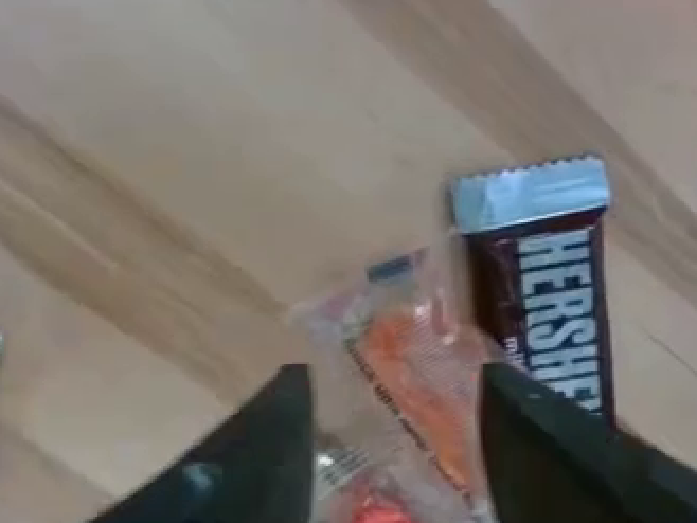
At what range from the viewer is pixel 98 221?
13.6cm

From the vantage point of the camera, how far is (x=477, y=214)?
0.140 metres

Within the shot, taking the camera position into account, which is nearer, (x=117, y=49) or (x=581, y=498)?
(x=581, y=498)

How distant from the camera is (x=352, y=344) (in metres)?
0.148

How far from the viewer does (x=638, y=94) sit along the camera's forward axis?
0.141 meters

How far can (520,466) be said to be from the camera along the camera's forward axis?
91 mm

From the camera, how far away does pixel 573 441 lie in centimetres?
7.8

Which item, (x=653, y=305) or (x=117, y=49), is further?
(x=653, y=305)

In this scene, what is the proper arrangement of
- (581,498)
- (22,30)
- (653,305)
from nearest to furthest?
(581,498) → (22,30) → (653,305)

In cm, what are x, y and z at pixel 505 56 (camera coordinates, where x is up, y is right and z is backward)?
(4.0, 3.1, -13.6)

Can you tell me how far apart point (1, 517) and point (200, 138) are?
95 millimetres

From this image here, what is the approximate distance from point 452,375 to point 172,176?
0.073 m

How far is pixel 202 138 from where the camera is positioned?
0.135 meters

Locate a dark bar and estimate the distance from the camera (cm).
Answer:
[547,310], 14.2 cm

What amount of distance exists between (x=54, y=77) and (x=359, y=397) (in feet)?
0.290

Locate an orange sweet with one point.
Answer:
[403,445]

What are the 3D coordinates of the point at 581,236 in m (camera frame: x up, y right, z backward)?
(0.005, 0.047, -0.140)

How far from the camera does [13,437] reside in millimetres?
145

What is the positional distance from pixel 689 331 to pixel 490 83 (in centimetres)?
7.2
